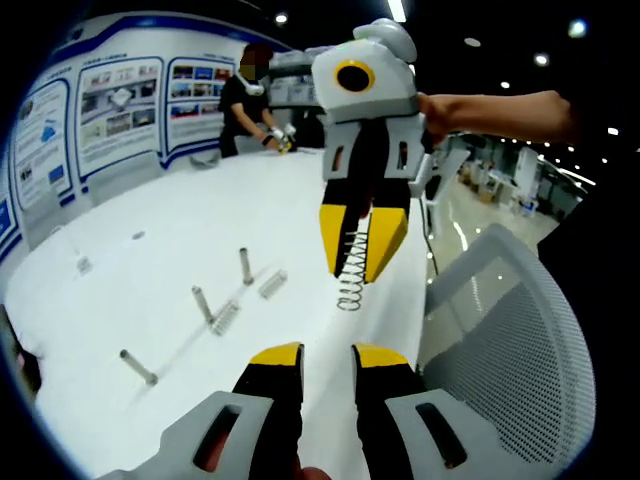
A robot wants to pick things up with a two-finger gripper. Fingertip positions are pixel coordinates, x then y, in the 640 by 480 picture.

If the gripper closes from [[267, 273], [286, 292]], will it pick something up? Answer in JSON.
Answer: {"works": true}

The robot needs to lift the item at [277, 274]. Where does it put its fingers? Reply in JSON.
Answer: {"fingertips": [[258, 298], [289, 273]]}

